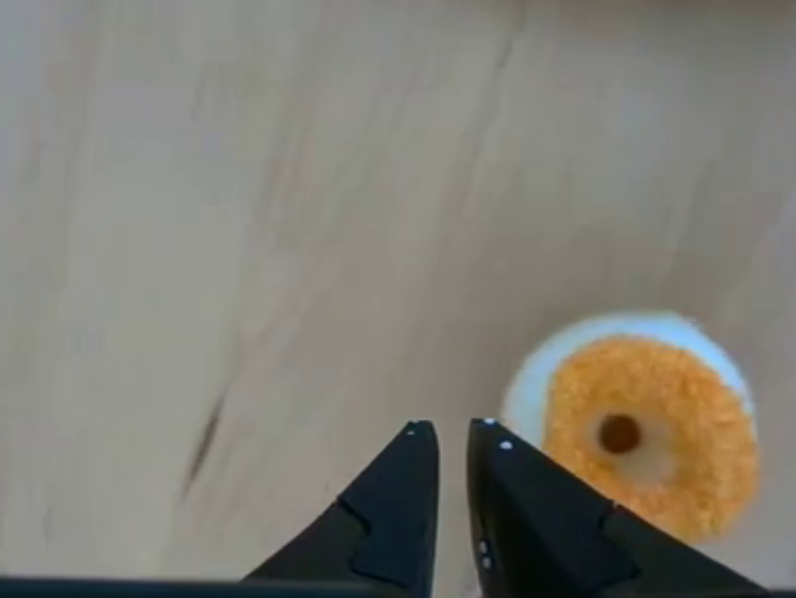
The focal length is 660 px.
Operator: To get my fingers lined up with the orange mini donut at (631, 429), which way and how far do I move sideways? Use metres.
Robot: Right: 0.040 metres.
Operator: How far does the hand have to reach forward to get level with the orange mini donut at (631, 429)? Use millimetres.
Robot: 16 millimetres.
